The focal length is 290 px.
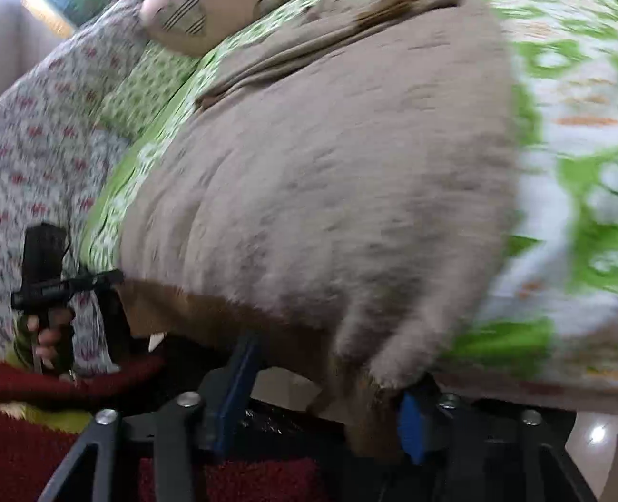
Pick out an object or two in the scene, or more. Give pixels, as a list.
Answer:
- floral quilt [11, 169]
- garment [330, 183]

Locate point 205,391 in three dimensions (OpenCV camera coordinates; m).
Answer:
(-0.032, 0.042, 0.078)

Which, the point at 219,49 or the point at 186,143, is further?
the point at 219,49

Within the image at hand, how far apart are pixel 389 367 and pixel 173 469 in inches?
2.76

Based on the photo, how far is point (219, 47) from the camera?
603 millimetres

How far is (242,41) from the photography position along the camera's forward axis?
55.9 cm

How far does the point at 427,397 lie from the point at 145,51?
3.690ft

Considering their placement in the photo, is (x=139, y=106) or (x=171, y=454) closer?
(x=171, y=454)

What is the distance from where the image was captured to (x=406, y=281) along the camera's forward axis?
0.091 metres

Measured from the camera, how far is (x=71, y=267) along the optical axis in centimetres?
55.5

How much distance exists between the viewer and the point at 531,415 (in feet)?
0.176

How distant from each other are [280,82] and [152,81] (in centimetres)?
73.3

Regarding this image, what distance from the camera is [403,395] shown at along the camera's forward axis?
83 mm

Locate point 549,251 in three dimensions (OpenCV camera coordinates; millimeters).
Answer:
(70, -1, 64)

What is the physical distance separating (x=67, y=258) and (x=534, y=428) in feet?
2.738

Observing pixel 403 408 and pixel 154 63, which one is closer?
pixel 403 408

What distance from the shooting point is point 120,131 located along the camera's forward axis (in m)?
0.705

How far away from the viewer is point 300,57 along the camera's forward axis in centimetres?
25.7
